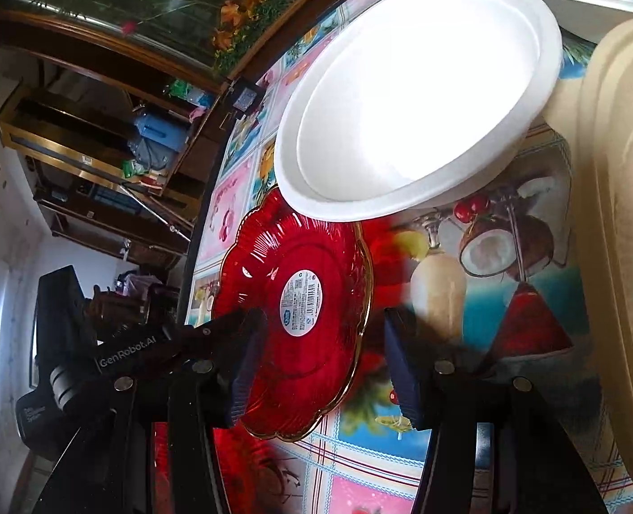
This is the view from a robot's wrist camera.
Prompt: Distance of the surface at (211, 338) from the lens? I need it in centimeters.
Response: 15.7 cm

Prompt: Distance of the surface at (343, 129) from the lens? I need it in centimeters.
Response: 14.7 cm

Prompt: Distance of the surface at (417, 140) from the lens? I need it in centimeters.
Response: 13.7 cm

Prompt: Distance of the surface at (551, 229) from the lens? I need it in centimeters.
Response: 7.5 cm

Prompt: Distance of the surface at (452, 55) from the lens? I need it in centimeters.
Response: 11.2 cm

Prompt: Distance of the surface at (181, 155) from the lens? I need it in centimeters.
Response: 137.6 cm

